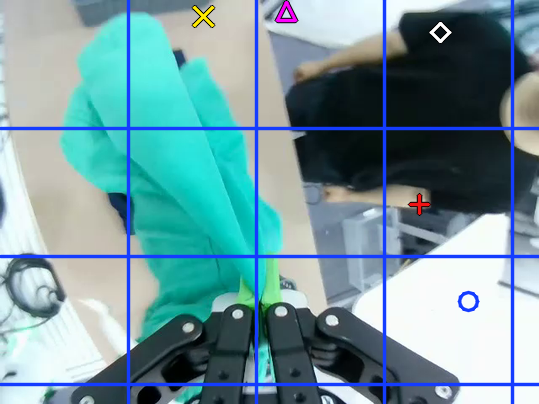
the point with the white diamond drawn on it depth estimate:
0.48 metres
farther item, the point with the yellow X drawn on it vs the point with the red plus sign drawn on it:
The point with the red plus sign drawn on it
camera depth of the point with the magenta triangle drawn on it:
1.30 metres
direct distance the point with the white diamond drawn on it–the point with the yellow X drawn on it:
0.51 metres
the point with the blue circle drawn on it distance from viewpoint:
1.26 metres
